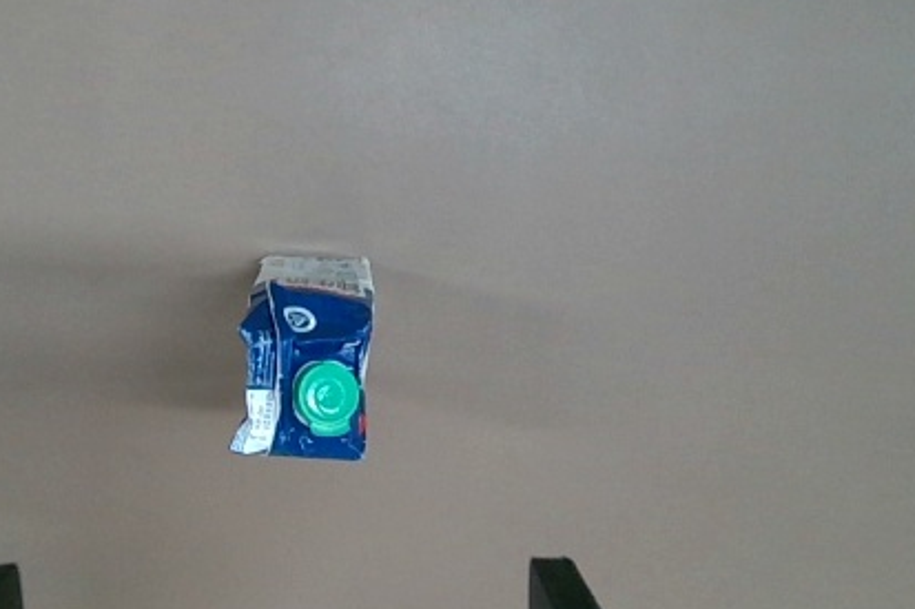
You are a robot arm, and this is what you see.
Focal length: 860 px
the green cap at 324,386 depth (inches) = 16
